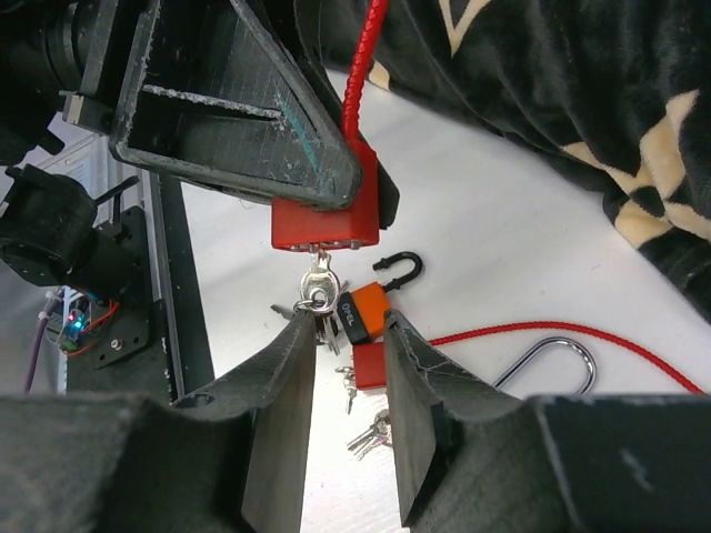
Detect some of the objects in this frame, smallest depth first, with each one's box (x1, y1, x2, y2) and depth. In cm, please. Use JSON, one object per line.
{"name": "silver key", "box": [297, 248, 341, 316], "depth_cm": 13.9}
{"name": "black patterned blanket", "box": [320, 0, 711, 321], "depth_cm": 27.2}
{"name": "silver key", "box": [336, 366, 358, 414], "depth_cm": 34.7}
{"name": "orange padlock", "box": [337, 252, 423, 345], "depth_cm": 34.8}

